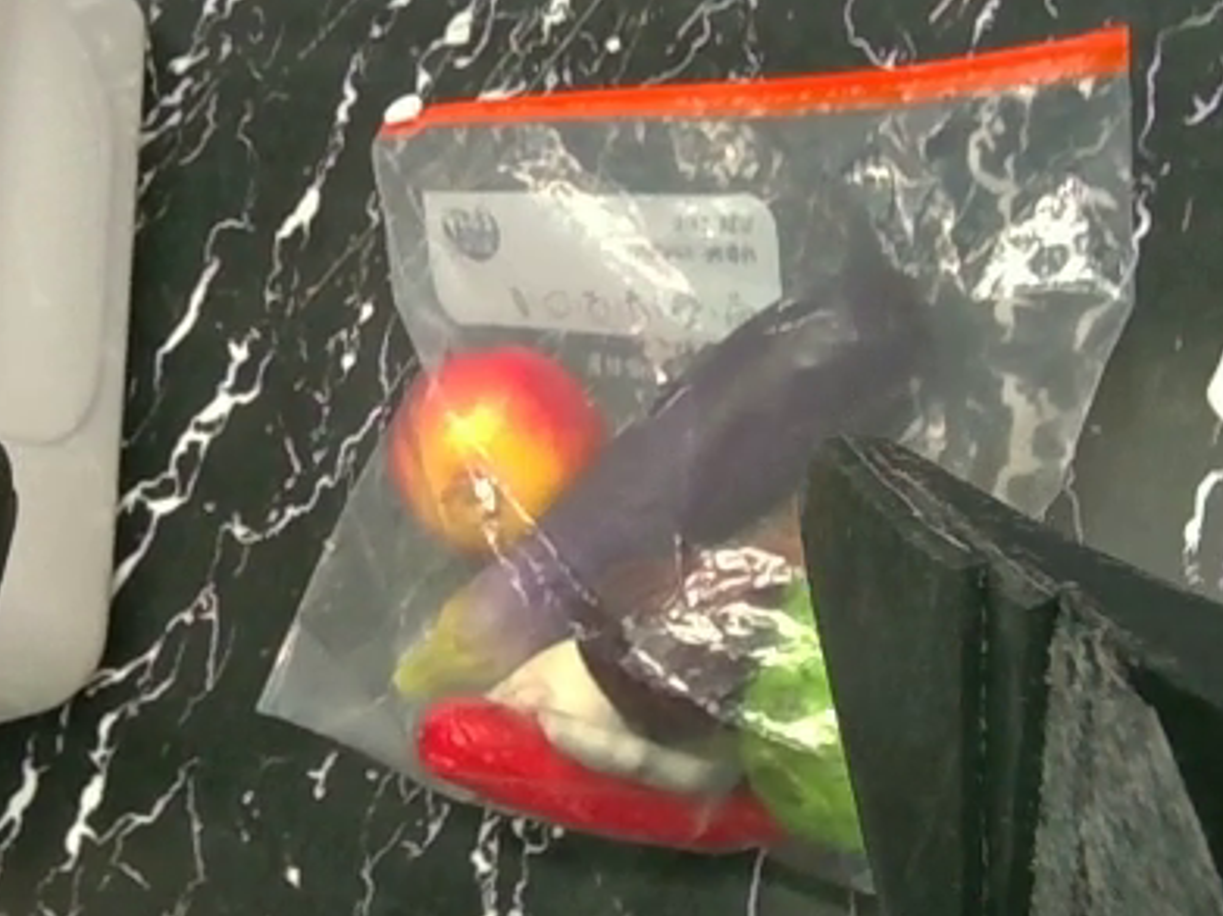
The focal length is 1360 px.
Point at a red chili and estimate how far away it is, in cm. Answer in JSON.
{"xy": [489, 751], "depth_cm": 38.5}
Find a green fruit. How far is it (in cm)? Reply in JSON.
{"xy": [792, 736], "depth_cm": 33.5}
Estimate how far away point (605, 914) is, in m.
0.413
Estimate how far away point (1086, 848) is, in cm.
8.5
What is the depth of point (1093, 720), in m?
0.084
